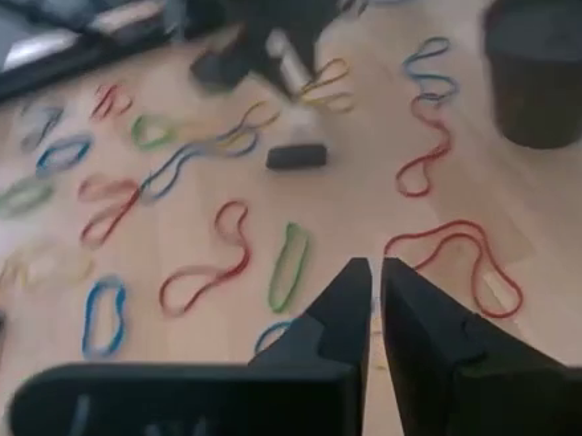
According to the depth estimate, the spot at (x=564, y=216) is 31.2 cm from the camera.
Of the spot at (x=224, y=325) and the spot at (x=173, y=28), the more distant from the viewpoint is the spot at (x=173, y=28).
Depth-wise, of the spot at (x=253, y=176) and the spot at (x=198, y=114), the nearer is the spot at (x=253, y=176).
